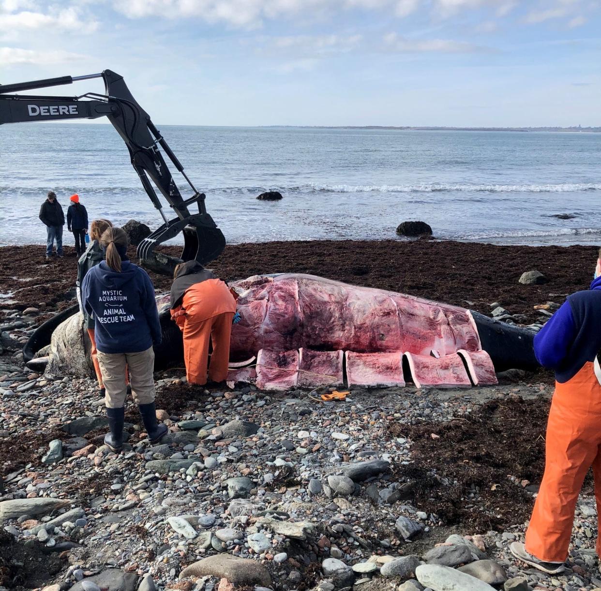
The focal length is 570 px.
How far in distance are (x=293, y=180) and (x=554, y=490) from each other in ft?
144

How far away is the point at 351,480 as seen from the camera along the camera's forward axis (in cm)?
499

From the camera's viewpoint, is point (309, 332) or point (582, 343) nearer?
point (582, 343)

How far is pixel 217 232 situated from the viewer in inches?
388

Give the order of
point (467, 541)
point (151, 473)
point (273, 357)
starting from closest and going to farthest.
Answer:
1. point (467, 541)
2. point (151, 473)
3. point (273, 357)

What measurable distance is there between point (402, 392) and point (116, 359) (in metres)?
3.47

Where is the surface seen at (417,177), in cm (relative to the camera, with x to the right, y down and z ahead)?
(1075, -1084, 5269)

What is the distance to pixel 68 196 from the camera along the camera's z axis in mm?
33688

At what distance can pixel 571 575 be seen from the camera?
3.92 metres

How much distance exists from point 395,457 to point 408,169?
57650mm

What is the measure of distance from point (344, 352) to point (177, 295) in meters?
2.37

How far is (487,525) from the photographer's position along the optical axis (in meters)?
4.50

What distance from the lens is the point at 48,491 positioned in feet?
16.6

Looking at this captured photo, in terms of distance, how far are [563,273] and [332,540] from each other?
12.2m

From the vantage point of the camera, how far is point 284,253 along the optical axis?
1769 cm

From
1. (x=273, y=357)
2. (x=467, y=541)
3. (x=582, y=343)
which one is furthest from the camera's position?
(x=273, y=357)

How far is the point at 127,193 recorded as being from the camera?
118ft

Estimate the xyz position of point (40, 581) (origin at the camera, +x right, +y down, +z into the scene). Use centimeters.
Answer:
(-175, 193, 387)

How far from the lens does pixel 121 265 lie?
5.42m

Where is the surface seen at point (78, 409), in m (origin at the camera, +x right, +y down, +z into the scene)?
(-2.62, 1.35, 6.80)

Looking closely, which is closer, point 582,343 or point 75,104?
point 582,343

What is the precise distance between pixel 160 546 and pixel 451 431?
10.7 feet

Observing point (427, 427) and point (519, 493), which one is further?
point (427, 427)
